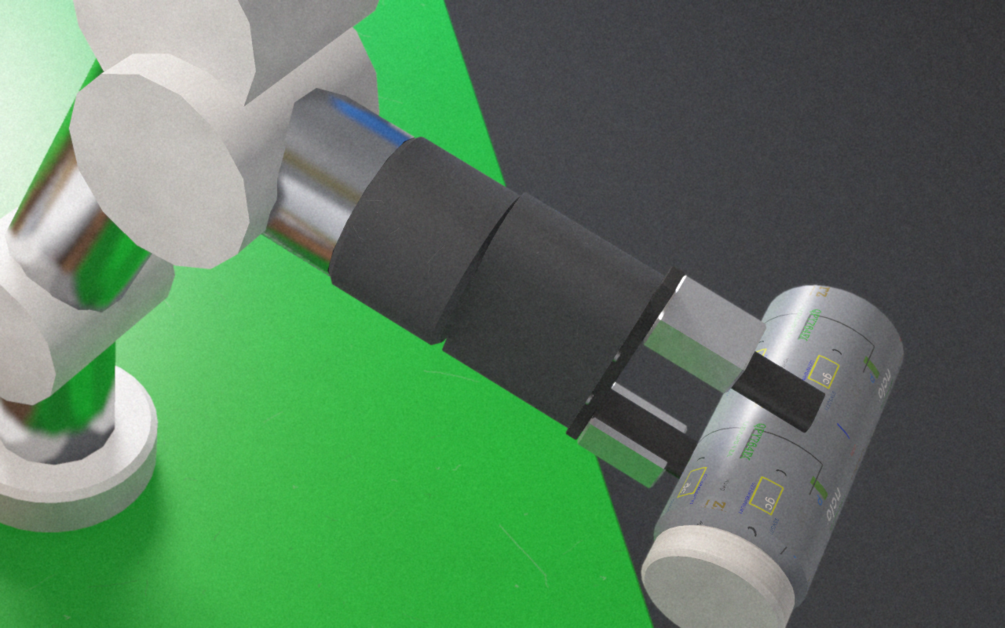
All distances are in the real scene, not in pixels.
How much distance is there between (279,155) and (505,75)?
76.28 inches

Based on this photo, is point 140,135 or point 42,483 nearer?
point 140,135

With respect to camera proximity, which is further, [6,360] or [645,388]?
[645,388]

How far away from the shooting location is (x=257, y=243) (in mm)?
1017

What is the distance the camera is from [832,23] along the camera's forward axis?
2806mm

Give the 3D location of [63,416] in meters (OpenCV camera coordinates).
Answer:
(-0.240, 0.056, 0.777)

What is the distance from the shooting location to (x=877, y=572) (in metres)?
1.817

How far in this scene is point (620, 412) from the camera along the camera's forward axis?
602mm

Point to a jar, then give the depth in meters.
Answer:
(774,472), 0.531 meters

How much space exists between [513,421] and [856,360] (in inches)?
15.59

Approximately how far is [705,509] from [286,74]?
233mm

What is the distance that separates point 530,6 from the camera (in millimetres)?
2635

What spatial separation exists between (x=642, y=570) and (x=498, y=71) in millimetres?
1994

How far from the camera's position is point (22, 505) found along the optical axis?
2.589 ft

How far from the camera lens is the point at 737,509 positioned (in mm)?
519

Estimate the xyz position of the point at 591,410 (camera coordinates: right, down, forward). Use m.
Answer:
(0.038, 0.041, 0.602)

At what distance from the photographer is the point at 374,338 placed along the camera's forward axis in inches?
38.24

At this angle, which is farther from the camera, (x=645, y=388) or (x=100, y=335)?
(x=645, y=388)
